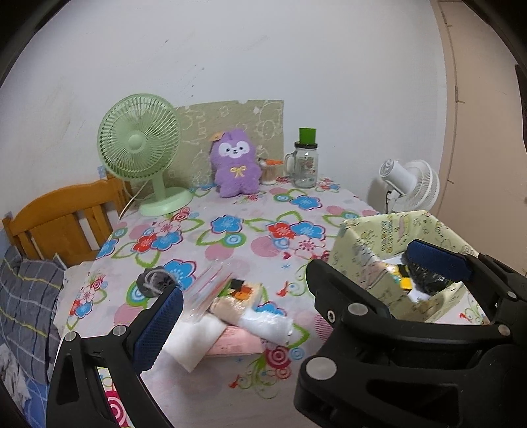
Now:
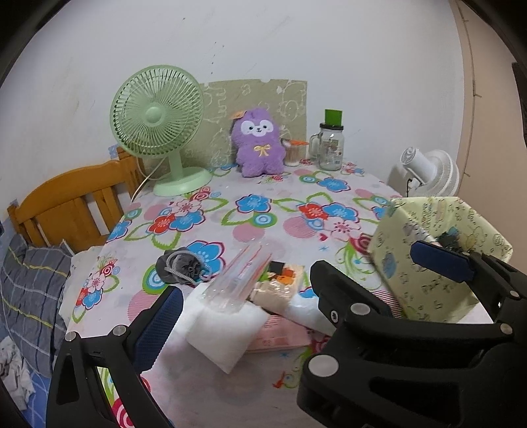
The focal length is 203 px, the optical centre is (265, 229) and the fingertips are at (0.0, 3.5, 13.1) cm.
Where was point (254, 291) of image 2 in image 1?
[213, 305]
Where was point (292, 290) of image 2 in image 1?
[245, 305]
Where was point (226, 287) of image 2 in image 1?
[188, 301]
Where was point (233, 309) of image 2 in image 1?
[194, 320]
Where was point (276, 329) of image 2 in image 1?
[233, 338]
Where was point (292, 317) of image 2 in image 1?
[246, 328]
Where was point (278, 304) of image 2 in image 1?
[232, 317]
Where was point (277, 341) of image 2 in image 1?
[233, 348]
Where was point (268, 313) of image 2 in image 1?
[225, 324]
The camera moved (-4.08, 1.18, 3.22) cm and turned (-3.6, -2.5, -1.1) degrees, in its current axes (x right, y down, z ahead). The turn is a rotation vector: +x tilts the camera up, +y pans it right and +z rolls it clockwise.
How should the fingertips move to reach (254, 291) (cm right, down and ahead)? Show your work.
Match in image 1: (213, 305)
Lens distortion: too large to triangulate
Depth ≈ 18.7 cm
Right of the camera ≈ -1.1 cm
Down from the camera ≈ 5.9 cm
From the fingertips = (right, down, depth) - fingertips = (-1.1, 5.9, 18.7) - (0.0, 3.5, 13.1) = (-1.1, 2.4, 5.6) cm
Between the fingers? no
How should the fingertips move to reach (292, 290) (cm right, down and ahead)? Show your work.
Match in image 1: (245, 305)
Lens distortion: small
With the camera's turn undone = (245, 305) rotated by (3.6, 2.5, 1.1) degrees = (253, 290)
Parallax in x = 253 - 292 = -39 px
Pixels from centre = 253 - 265 = -12 px
Depth = (focal length × move right - pixels from centre × move ahead) / parallax = (203 × (-4.08) - (-12) × 3.22) / (-39) = (-828.24 - (-38.64)) / (-39) = -789.6 / (-39) = 20.2 cm
Right of the camera ≈ 2.8 cm
Down from the camera ≈ 6.3 cm
From the fingertips = (right, down, depth) - fingertips = (2.8, 6.3, 20.2) - (0.0, 3.5, 13.1) = (2.8, 2.8, 7.1) cm
Between the fingers? no
